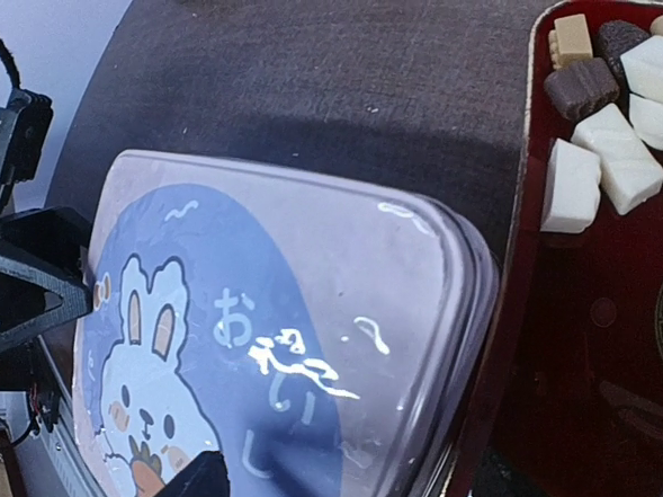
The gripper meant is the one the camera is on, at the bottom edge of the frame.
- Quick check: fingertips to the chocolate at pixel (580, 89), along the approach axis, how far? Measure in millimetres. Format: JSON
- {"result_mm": 61}
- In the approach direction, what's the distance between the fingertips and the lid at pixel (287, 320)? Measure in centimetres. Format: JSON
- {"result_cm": 2.0}
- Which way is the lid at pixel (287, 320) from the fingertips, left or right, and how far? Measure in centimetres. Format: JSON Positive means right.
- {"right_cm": -1.6}
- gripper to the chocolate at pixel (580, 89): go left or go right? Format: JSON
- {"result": "right"}
